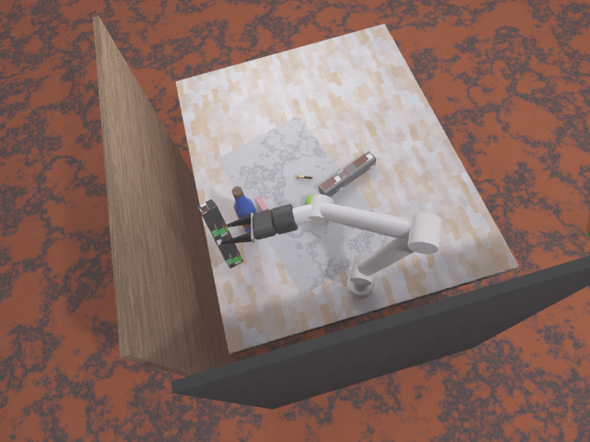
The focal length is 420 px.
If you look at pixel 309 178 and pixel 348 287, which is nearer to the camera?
pixel 348 287

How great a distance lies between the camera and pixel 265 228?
3.511ft

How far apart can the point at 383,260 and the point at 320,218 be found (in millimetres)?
201

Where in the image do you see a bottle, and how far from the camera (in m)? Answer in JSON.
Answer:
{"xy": [242, 205], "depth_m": 1.211}

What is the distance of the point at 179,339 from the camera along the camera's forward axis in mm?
1246

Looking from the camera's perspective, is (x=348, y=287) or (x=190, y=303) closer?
(x=348, y=287)

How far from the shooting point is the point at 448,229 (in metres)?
1.304

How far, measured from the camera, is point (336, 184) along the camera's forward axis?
4.460ft

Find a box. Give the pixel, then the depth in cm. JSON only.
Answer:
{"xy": [220, 232], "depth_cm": 108.6}

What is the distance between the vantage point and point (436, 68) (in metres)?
2.543

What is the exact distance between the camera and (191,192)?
6.848 ft

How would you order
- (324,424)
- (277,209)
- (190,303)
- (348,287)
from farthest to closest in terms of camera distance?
(324,424) → (190,303) → (348,287) → (277,209)

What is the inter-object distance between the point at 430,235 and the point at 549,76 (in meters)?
2.227

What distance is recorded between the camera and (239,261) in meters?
1.163

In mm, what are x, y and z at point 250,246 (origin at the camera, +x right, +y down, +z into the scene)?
(-144, 82, 1343)

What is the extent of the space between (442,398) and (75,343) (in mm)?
1714

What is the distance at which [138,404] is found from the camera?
186.5cm

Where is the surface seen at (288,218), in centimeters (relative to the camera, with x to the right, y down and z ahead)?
(-1.8, -0.6, 106.6)

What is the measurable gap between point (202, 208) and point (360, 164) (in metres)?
0.584
